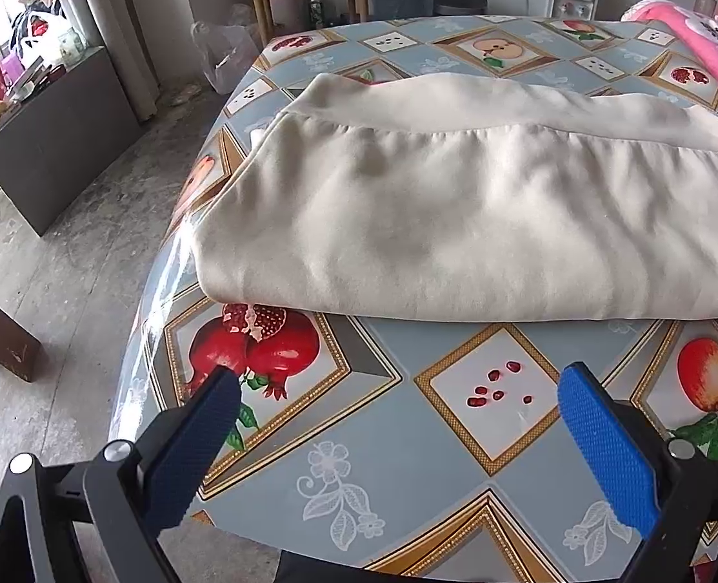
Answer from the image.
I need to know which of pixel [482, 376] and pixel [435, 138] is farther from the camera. Between pixel [482, 376] and pixel [435, 138], the one lying at greater depth is pixel [435, 138].
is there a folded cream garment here yep
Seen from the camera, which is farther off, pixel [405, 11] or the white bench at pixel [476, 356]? I don't see any white bench in this image.
